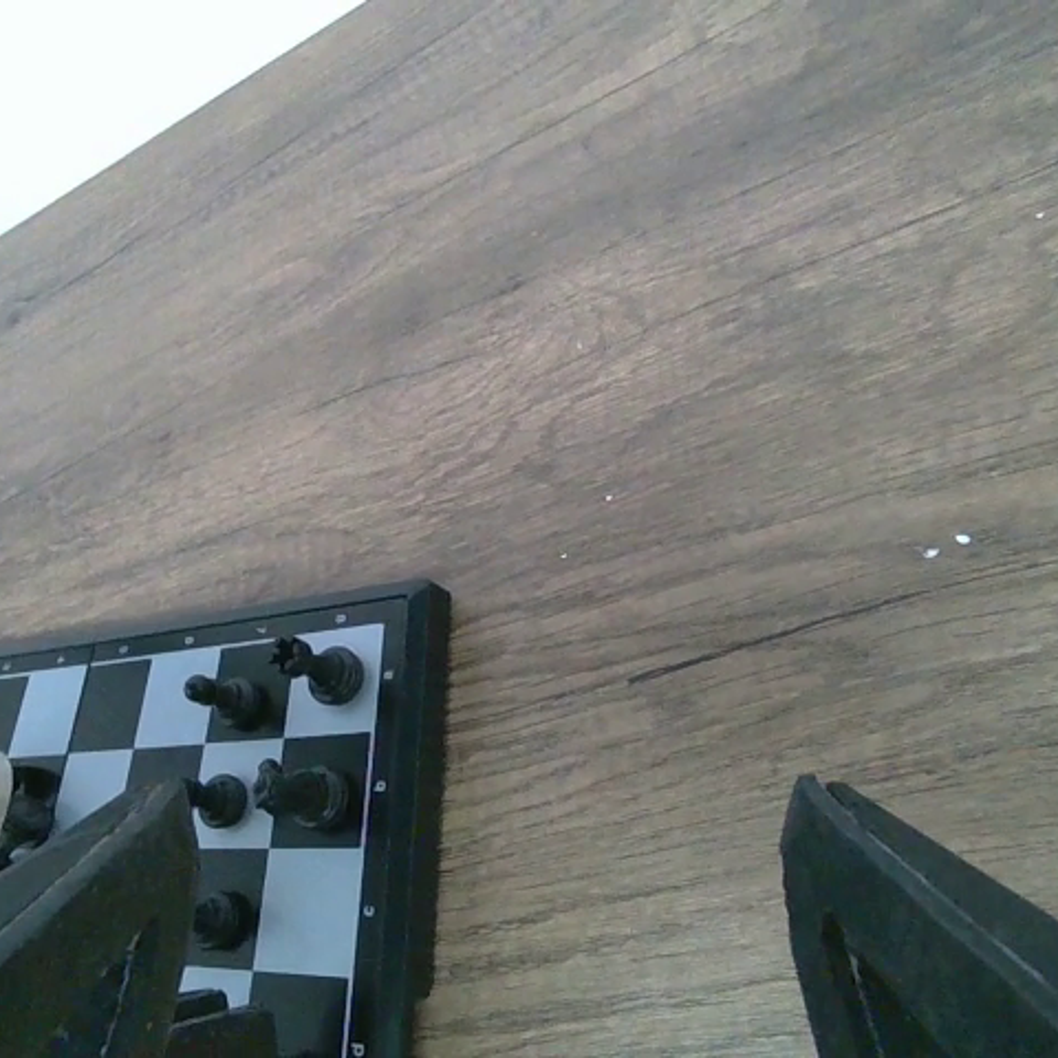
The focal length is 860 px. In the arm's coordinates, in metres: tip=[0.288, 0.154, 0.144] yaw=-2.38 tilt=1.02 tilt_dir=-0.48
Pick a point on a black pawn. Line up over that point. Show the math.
Black pawn: at (333, 673)
Going straight down, the gripper lands at: (754, 922)
Gap right in the image ≈ -0.103 m
Gap up in the image ≈ 0.067 m
Image right, in the arm's axes = (cos(yaw), sin(yaw)) = (cos(-2.38), sin(-2.38)) = (-0.724, -0.690)
Image up, in the arm's axes = (-sin(yaw), cos(yaw)) = (0.690, -0.724)
Move = gap right × image right + gap up × image up = -0.103 × (-0.724, -0.690) + 0.067 × (0.690, -0.724) = (0.121, 0.023) m
Goal = tip + move = (0.288, 0.154) + (0.121, 0.023) = (0.409, 0.177) m
Length of the move = √(0.121² + 0.023²) = 0.123 m
Lined up before the move (within 0.02 m)? 0.123 ≥ 0.02, so no
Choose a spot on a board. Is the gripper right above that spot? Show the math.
Board: at (89, 706)
Going straight down, the gripper lands at: (754, 922)
Gap right in the image ≈ -0.217 m
Gap up in the image ≈ 0.073 m
Image right, in the arm's axes = (cos(yaw), sin(yaw)) = (cos(-2.38), sin(-2.38)) = (-0.724, -0.690)
Image up, in the arm's axes = (-sin(yaw), cos(yaw)) = (0.690, -0.724)
Move = gap right × image right + gap up × image up = -0.217 × (-0.724, -0.690) + 0.073 × (0.690, -0.724) = (0.207, 0.097) m
Goal = tip + move = (0.288, 0.154) + (0.207, 0.097) = (0.495, 0.251) m
Length of the move = √(0.207² + 0.097²) = 0.229 m
Lined up (within 0.02 m)? 0.229 ≥ 0.02, so no
